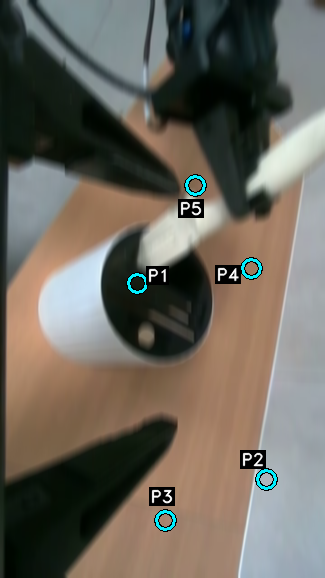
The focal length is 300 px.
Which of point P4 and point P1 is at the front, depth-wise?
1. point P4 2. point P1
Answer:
2
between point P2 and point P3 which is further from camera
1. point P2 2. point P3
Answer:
1
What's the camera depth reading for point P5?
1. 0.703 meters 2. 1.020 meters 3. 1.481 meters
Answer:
1
